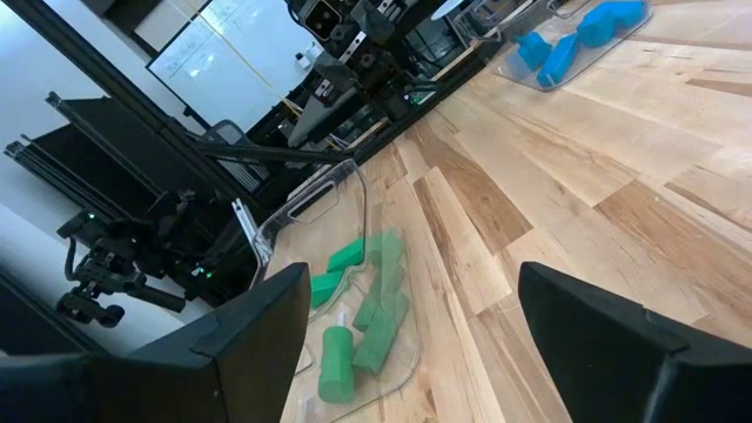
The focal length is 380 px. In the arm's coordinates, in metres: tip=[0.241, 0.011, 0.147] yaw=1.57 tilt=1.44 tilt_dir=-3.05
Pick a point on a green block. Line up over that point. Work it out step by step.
Green block: pixel (335, 377)
Going straight down, the gripper lands: below the image
Gap right in the image ≈ -0.167 m
Gap up in the image ≈ 0.122 m
Image right, in the arm's axes = (cos(yaw), sin(yaw)) = (cos(1.57), sin(1.57)) = (0.001, 1.000)
Image up, in the arm's axes = (-sin(yaw), cos(yaw)) = (-1.000, 0.001)
Move = gap right × image right + gap up × image up = -0.167 × (0.001, 1.000) + 0.122 × (-1.000, 0.001) = (-0.122, -0.167) m
New position = tip + move = (0.241, 0.011) + (-0.122, -0.167) = (0.119, -0.156) m
Distance to move = √((-0.122)² + (-0.167)²) = 0.207 m
Lined up to begin with (within 0.02 m)? 0.207 ≥ 0.02, so no
